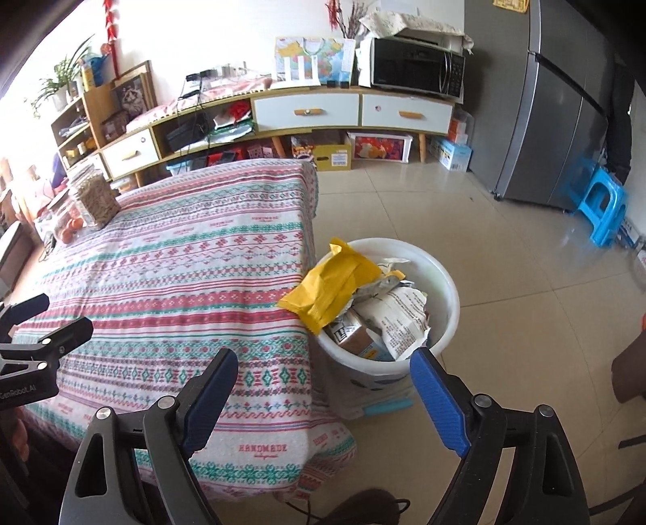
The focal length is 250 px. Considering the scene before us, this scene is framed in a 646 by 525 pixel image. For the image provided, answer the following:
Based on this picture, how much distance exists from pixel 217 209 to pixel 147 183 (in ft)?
4.08

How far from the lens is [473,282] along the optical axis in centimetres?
67.3

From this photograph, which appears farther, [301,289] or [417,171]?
[417,171]

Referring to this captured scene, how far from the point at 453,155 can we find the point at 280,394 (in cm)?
139.5

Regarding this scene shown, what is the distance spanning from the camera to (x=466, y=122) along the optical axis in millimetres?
970

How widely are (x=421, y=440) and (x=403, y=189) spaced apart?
94.8 cm

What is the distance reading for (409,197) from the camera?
3.132ft

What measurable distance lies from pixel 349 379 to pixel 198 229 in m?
0.33

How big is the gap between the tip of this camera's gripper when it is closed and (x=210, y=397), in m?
0.07

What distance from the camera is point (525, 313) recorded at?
592mm

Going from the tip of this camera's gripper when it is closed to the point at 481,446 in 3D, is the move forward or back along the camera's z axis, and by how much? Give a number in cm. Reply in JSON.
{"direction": "back", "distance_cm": 8.1}

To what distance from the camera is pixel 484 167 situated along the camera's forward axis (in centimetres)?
100.6

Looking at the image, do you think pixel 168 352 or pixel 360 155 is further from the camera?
pixel 360 155

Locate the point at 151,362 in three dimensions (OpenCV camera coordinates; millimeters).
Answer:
(-189, 86, 213)

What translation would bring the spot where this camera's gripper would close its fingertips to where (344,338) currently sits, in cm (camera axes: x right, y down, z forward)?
(1.9, 1.9, 12.3)

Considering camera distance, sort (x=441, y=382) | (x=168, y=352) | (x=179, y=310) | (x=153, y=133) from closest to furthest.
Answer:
1. (x=441, y=382)
2. (x=168, y=352)
3. (x=179, y=310)
4. (x=153, y=133)

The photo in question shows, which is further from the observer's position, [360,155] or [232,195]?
[360,155]

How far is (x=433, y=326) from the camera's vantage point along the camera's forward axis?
1.039ft

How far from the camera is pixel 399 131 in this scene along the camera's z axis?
106.9cm

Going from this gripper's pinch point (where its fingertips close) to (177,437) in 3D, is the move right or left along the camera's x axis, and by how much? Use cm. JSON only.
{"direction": "left", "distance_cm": 4.5}

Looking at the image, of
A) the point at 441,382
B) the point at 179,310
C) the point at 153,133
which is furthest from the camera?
the point at 153,133

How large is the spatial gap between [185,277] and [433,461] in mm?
565

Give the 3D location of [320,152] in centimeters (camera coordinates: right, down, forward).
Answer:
(-1.8, -59.8, 101.9)

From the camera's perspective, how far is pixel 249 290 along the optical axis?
27.8 centimetres

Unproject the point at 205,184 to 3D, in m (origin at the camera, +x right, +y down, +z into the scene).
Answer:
(-0.248, -0.207, 0.445)

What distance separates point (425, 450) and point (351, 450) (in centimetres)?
21.5

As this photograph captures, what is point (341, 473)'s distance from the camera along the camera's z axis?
383 millimetres
